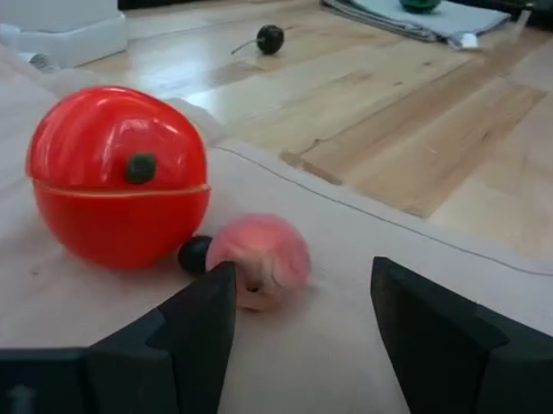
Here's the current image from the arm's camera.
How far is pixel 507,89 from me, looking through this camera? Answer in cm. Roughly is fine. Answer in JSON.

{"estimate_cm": 33}

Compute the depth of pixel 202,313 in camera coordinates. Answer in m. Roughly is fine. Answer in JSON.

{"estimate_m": 0.07}

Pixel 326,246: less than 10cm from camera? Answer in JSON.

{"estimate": false}

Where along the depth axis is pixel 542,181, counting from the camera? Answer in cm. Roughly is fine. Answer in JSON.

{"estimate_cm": 22}

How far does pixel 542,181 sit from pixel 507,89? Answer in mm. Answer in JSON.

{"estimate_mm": 154}

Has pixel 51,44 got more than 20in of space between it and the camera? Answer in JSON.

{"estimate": false}

